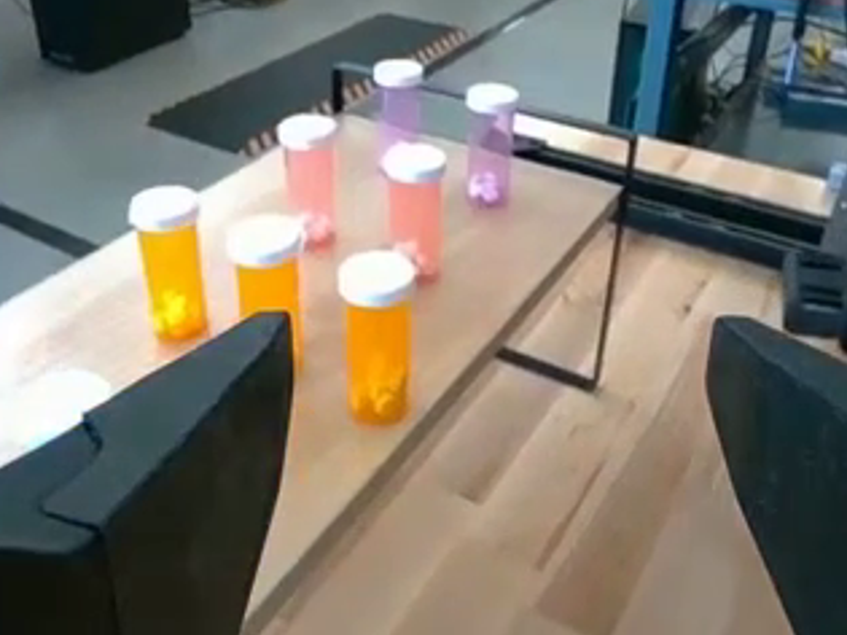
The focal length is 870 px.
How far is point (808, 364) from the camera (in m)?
0.090
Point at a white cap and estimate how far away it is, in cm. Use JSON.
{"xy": [375, 275], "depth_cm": 30.4}
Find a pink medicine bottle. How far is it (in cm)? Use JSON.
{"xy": [490, 100], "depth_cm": 44.7}
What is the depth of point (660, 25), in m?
1.793
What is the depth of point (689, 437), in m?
0.531
